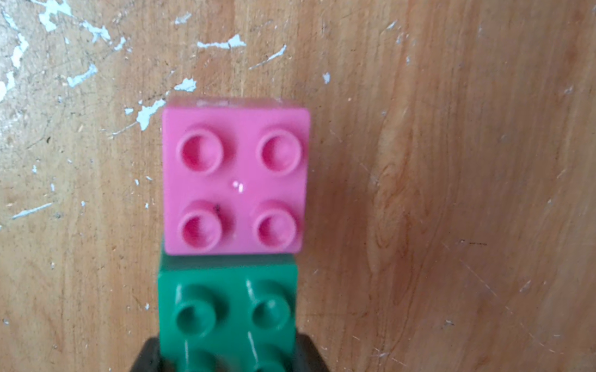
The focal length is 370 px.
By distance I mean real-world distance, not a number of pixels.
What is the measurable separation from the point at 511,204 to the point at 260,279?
0.638 feet

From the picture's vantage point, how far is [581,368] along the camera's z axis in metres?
0.29

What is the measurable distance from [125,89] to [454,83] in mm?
161

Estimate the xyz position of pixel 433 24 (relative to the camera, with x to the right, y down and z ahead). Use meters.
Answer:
(0.062, -0.072, 0.182)

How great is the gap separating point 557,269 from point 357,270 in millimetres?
125

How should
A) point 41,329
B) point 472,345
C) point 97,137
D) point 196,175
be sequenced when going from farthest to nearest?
point 472,345, point 41,329, point 97,137, point 196,175

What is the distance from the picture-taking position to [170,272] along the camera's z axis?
3.03 inches

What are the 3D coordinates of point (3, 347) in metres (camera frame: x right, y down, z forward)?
(-0.160, 0.083, 0.181)

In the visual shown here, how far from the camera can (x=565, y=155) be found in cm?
23.0

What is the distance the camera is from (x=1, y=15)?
0.421 feet

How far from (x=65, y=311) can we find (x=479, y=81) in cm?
24.2

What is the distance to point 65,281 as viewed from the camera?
17.8 cm

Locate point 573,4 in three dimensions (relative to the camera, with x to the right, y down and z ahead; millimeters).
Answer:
(131, -83, 198)

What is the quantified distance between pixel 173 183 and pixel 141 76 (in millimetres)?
102

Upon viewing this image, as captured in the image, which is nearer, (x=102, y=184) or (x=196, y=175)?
(x=196, y=175)

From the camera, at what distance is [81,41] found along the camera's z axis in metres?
0.14

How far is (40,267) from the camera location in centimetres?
17.1

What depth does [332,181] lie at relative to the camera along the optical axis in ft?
0.65

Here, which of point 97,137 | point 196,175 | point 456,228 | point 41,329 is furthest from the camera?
point 456,228

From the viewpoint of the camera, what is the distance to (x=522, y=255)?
24.8 cm

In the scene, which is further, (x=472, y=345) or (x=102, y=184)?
(x=472, y=345)

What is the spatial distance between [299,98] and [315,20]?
0.03 metres

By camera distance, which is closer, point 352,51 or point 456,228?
point 352,51
